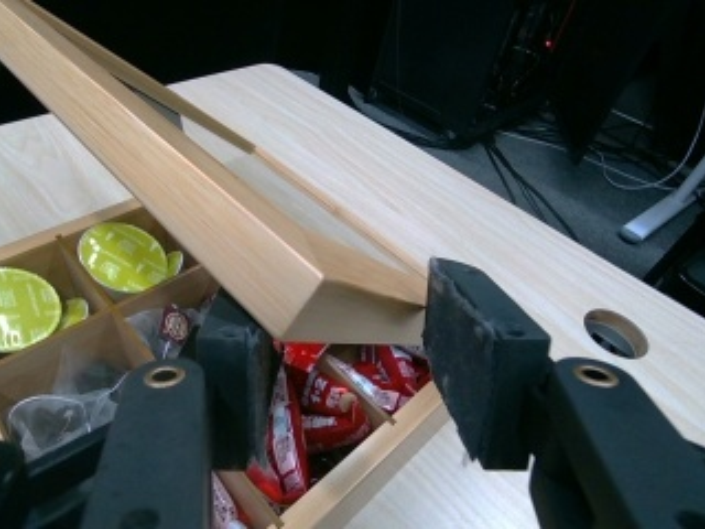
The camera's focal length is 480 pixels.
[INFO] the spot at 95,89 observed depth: 10.4 centimetres
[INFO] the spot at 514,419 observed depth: 7.6 centimetres
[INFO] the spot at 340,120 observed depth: 58.8 centimetres
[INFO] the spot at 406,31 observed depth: 170.7 centimetres
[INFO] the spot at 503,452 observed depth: 7.7 centimetres
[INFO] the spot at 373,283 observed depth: 8.9 centimetres
